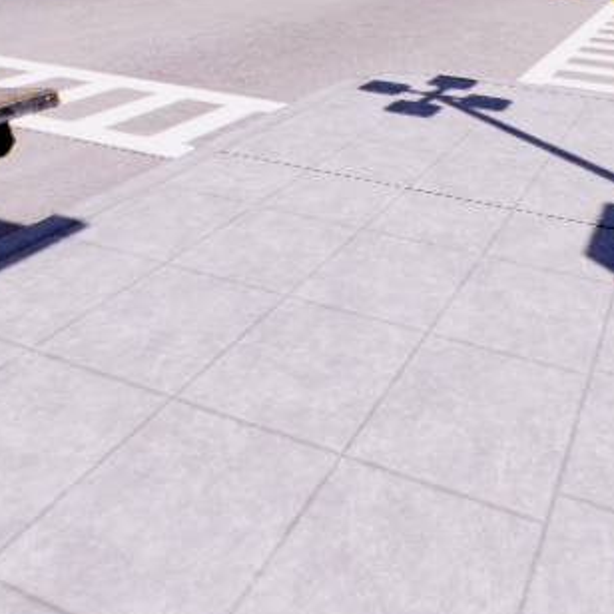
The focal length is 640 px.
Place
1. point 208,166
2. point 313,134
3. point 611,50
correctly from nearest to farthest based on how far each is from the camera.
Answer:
point 208,166, point 313,134, point 611,50

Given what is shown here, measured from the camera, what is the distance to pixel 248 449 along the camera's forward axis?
3952 millimetres

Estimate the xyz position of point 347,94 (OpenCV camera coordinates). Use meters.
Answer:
(0.74, -3.43, 10.47)

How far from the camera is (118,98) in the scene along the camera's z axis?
11.4m

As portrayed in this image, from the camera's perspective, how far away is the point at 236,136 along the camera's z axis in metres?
8.74

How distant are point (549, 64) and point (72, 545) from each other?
13.5m

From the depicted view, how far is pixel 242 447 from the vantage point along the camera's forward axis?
397 cm

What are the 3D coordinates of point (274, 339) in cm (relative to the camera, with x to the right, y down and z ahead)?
(-20, 25, 489)

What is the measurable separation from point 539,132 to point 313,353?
589 cm

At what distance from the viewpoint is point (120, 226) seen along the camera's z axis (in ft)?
21.8

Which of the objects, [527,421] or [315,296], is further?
[315,296]

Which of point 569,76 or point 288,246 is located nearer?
point 288,246

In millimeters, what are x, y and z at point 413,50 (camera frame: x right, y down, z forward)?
(2521, -5829, 14495)

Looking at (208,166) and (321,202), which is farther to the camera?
(208,166)

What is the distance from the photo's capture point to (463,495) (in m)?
3.49

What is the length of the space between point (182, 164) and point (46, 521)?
5.16 meters

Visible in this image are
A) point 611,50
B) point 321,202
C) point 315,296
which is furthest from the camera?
point 611,50

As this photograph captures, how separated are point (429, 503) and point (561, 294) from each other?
258 cm

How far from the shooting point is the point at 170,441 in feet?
13.3

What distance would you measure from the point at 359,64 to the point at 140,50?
466cm

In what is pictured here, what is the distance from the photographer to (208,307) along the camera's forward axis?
5320 millimetres

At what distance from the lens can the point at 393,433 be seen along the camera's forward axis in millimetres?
3954

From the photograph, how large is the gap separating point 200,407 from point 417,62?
11326 millimetres
